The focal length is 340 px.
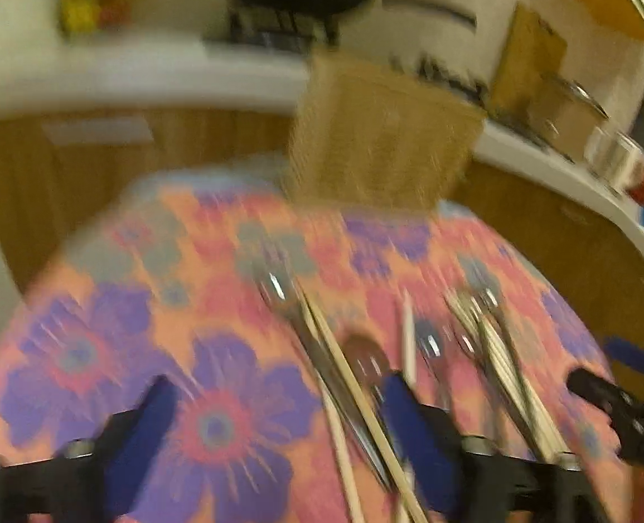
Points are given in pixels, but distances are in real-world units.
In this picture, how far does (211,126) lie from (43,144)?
0.232m

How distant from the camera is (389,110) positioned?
0.912ft

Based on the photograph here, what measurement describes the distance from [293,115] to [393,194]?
0.565 feet

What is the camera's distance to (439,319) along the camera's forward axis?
275 mm

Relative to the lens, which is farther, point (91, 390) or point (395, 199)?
point (395, 199)

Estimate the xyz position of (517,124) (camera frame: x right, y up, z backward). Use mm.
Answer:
(591, 416, -845)

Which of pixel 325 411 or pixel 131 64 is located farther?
pixel 131 64

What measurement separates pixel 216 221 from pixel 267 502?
0.722ft

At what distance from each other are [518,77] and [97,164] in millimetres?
1312

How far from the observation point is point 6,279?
412mm

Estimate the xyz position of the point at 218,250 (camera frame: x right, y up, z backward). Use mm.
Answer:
(-79, 10, -256)

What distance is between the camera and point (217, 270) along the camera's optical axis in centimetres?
24.0

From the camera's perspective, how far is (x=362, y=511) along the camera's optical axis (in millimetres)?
146

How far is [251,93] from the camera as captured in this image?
364mm

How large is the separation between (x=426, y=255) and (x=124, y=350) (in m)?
0.284

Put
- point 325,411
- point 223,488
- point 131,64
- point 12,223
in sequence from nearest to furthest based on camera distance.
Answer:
1. point 223,488
2. point 325,411
3. point 131,64
4. point 12,223

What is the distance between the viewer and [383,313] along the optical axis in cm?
26.0

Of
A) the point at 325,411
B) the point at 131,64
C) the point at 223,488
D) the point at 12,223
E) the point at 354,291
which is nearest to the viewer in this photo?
the point at 223,488

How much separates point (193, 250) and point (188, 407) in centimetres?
12.5

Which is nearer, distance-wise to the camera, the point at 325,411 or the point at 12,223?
the point at 325,411

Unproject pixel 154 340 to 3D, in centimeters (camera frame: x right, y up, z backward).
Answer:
(-10.0, -4.7, -18.3)

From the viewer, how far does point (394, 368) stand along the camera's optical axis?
22.3 cm

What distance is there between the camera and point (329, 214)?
338 mm
